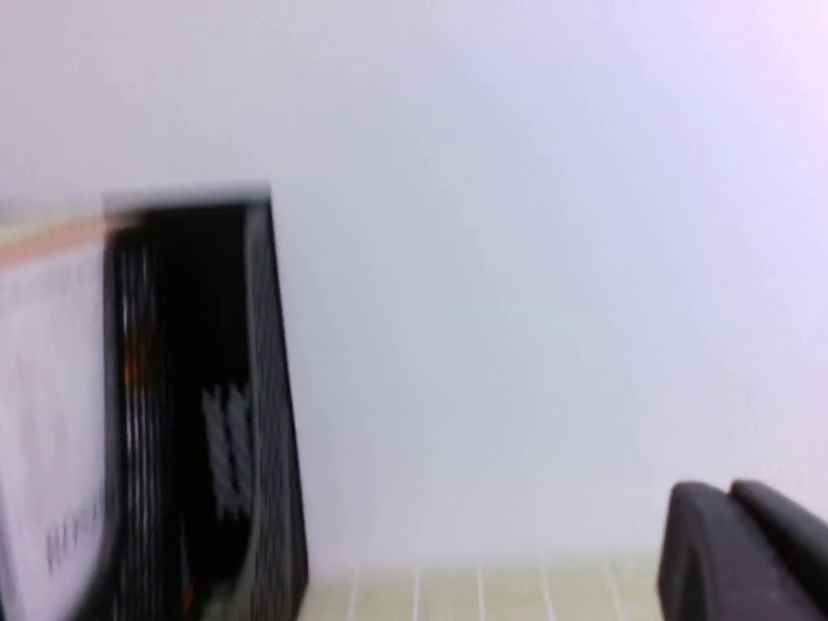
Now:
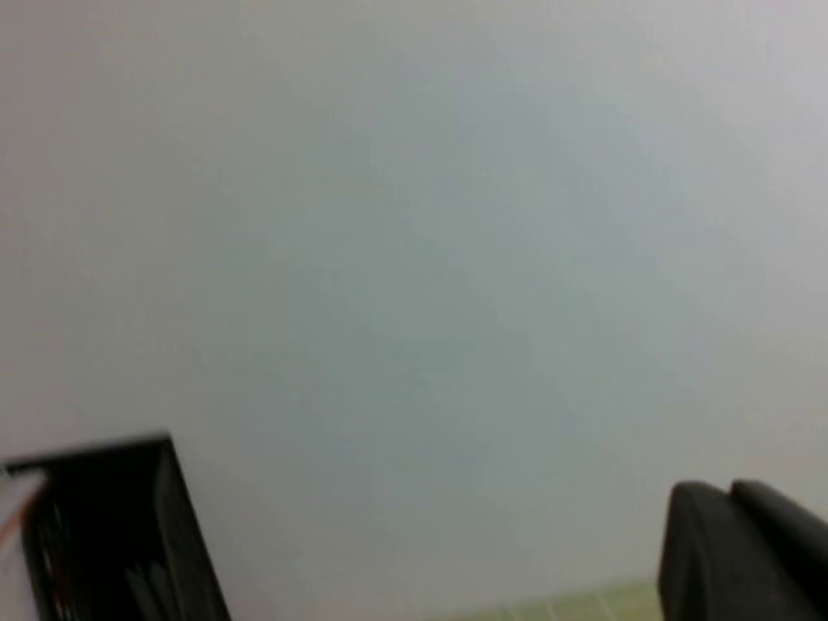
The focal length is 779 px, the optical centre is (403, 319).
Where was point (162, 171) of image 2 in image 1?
out of view
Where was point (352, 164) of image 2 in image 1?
out of view
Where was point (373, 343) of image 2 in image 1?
[459, 69]
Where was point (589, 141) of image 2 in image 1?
out of view
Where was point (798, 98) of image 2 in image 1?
out of view
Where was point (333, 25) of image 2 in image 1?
out of view
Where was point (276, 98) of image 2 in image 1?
out of view
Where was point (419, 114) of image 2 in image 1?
out of view
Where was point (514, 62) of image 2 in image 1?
out of view
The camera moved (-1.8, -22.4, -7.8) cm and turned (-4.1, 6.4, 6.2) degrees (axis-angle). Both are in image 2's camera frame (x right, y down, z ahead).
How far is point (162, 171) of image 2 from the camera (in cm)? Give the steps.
In image 1: out of view, so can't triangulate
Depth by eye ≈ 54.2 cm
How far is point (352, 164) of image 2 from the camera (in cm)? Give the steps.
In image 1: out of view, so can't triangulate
Depth by eye ≈ 55.7 cm
